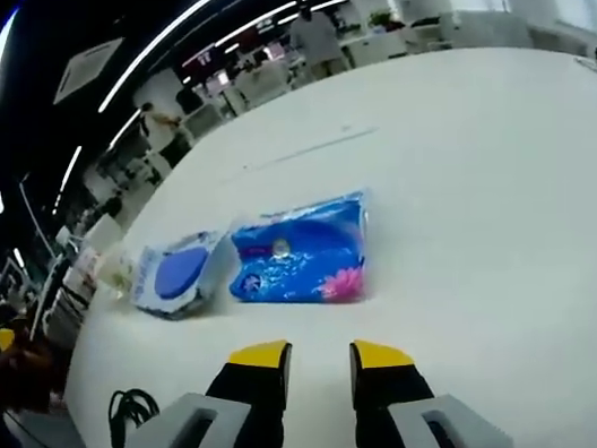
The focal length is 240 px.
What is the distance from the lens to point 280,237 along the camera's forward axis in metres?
0.222

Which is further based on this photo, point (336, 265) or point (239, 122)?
point (239, 122)

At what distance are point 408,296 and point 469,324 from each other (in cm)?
4.8

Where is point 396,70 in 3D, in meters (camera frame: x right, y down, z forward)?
(0.266, -0.434, 0.534)

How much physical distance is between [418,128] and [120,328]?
1.816ft

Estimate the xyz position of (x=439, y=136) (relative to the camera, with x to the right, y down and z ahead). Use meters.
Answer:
(0.175, -0.112, 0.251)

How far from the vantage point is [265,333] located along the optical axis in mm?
180

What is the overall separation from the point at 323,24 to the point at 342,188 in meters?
2.523

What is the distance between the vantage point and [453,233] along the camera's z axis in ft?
0.524

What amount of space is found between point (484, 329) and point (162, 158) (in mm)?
3940

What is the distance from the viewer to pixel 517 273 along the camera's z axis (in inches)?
4.36

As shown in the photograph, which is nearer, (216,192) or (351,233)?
(351,233)

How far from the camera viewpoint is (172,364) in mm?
194

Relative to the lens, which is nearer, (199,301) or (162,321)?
(199,301)

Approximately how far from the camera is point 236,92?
311.1 centimetres

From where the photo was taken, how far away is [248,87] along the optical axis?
2319 millimetres

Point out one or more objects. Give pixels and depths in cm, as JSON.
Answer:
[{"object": "wipes pack", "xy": [176, 275], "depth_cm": 27.8}, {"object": "blue tissue pack", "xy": [301, 252], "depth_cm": 21.2}]

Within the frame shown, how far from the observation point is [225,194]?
1.335ft
